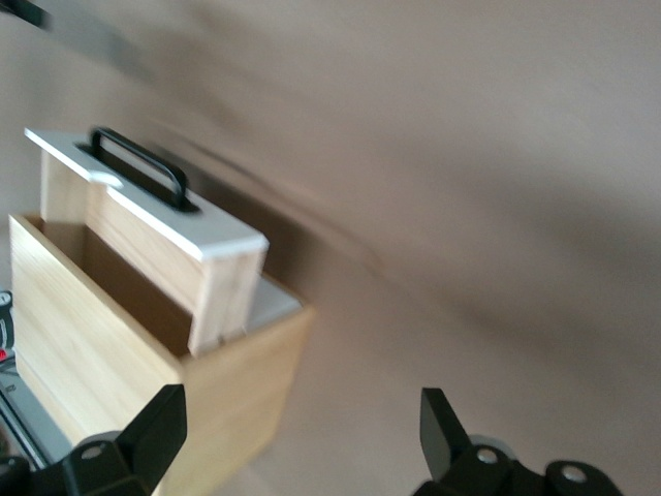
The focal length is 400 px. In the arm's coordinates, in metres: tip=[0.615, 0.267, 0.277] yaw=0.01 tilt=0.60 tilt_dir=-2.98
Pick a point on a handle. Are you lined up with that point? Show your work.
Handle: pixel (178, 198)
Spot straight below the gripper: (476, 262)
Offset right in the picture ≈ -0.252 m
Offset up in the picture ≈ 0.064 m
Picture right, in the arm's axes = (cos(yaw), sin(yaw)) = (cos(0.01), sin(0.01)) = (1.000, 0.010)
Picture up, in the arm's axes = (-sin(yaw), cos(yaw)) = (-0.010, 1.000)
Move = offset right · picture right + offset up · picture up = -0.252 · (1.000, 0.010) + 0.064 · (-0.010, 1.000) = (-0.253, 0.061) m
Target = tip + move = (0.615, 0.267) + (-0.253, 0.061) = (0.362, 0.328) m
Length of the move = √((-0.253)² + 0.061²) = 0.260 m
Lined up (within 0.02 m)? 0.260 ≥ 0.02, so no
